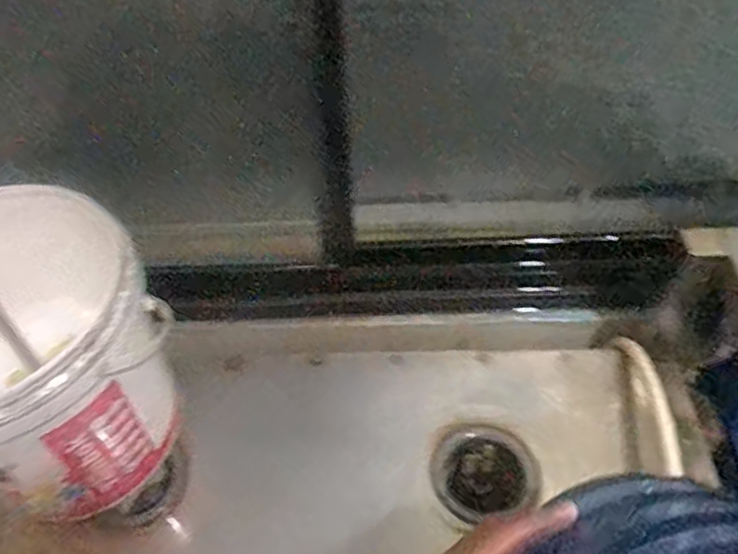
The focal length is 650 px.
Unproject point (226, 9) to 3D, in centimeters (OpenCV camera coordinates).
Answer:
(-15.7, -29.4, 71.1)

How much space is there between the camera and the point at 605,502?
524 millimetres

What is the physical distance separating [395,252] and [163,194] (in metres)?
0.345

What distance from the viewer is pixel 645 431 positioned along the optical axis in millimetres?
830

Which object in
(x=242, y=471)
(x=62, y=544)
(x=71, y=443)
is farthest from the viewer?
(x=242, y=471)

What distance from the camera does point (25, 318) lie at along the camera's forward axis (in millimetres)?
828

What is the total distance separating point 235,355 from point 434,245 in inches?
13.24

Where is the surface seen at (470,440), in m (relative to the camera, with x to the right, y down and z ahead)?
(0.128, 0.208, 0.844)

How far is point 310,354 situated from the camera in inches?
38.04

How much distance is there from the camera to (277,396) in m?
0.946

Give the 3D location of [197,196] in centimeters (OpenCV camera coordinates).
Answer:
(-23.9, -11.2, 89.4)

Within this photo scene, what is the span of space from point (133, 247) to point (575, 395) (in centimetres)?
62.5

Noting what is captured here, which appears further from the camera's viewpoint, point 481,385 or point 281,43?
point 481,385

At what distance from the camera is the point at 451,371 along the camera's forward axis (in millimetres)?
963

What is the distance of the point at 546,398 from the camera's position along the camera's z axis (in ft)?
3.066

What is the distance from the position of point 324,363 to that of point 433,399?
0.545ft

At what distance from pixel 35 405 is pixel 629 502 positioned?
506 mm

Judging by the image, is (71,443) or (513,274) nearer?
(71,443)

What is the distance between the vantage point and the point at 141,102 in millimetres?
775

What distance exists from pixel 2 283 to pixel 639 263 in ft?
2.802

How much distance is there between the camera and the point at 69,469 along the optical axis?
0.695 metres

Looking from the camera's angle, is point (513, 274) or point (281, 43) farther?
point (513, 274)

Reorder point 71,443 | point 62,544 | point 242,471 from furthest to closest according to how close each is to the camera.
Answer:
point 242,471 > point 62,544 > point 71,443
